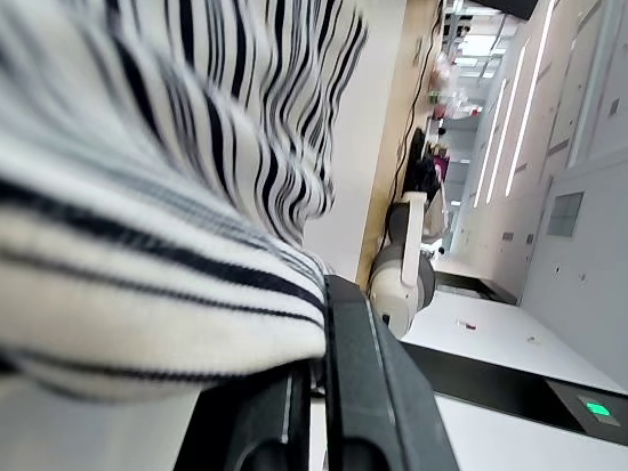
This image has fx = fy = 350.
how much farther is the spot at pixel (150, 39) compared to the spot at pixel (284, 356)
2.4 cm.
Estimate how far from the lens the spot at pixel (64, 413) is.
8.4 cm.
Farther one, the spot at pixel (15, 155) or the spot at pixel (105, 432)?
The spot at pixel (105, 432).
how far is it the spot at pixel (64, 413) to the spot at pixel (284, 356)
6.4 cm.
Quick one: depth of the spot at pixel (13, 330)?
6.3 cm.
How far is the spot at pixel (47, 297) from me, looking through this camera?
6.3 cm.
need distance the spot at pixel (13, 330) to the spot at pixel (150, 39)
7.0 cm.
